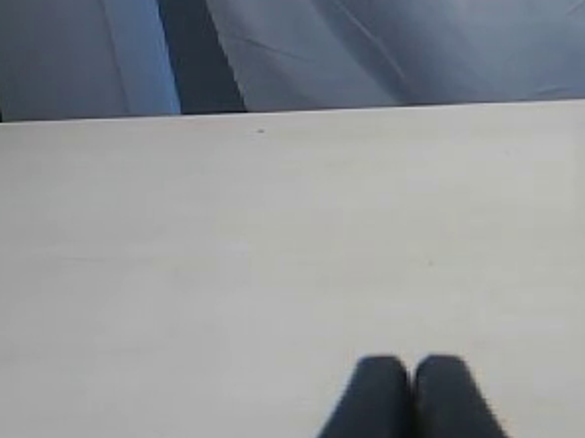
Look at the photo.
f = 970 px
More than 0.3 metres between the camera and the spot at pixel x=181, y=201? (yes/no)
yes

Using depth, how far is the spot at pixel x=336, y=324 from the spot at pixel x=449, y=351?
They're about 0.060 metres apart.

What depth does the camera see the spot at pixel x=336, y=324 at?
0.480 metres or so.

Depth ordering question: the spot at pixel x=324, y=171 in front of the spot at pixel x=516, y=272 relative to the camera? (yes/no)
no

I wonder if the spot at pixel x=449, y=351 is further away from the camera than the spot at pixel x=326, y=104. (yes/no)
no

Between the spot at pixel x=326, y=104 and the spot at pixel x=227, y=302, what's the distance?
Approximately 0.479 metres.

Would the spot at pixel x=227, y=302 be more than 0.3 metres from the camera in this shot? (yes/no)
yes

